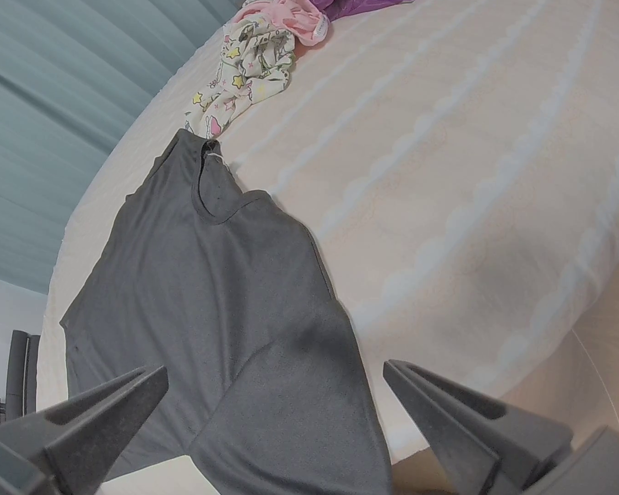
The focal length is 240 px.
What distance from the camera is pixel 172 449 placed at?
0.539ft

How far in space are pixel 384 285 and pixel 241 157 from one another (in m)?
0.232

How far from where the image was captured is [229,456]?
5.54 inches

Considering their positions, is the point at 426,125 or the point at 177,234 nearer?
the point at 426,125

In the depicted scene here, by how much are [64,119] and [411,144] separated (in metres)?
1.834

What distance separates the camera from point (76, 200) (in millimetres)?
1214

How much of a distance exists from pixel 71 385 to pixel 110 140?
1.533 m

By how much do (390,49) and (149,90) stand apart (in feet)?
5.058

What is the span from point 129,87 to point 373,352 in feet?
5.699

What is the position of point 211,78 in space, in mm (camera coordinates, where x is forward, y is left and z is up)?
(502, 239, 445)

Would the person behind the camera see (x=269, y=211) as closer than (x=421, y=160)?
No

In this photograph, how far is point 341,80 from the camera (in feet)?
0.837

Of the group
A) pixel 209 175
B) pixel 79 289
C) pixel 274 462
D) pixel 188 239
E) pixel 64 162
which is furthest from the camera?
pixel 64 162

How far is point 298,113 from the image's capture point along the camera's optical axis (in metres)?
0.266

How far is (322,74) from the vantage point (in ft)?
0.912

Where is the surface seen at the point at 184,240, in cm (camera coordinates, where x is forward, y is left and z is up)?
(26.5, 15.3, 0.9)

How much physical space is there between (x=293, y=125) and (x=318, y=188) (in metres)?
0.107

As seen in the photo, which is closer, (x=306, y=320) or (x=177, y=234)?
(x=306, y=320)

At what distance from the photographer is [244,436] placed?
0.469 feet

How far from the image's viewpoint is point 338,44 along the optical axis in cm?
29.5

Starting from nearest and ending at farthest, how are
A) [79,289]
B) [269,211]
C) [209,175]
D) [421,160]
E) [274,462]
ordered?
1. [274,462]
2. [421,160]
3. [269,211]
4. [209,175]
5. [79,289]

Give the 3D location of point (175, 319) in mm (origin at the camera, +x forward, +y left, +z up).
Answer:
(226, 145, -80)

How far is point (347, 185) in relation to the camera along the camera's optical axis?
7.76 inches
